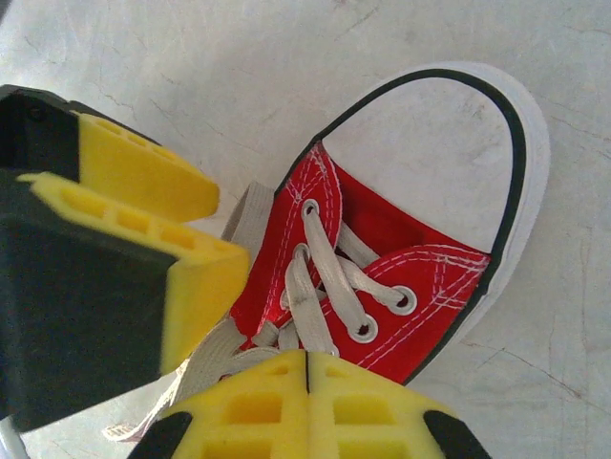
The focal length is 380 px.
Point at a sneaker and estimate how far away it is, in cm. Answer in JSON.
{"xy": [387, 241], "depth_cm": 12.2}
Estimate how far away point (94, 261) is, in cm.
7.8
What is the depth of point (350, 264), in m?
0.124
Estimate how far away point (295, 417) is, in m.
0.063
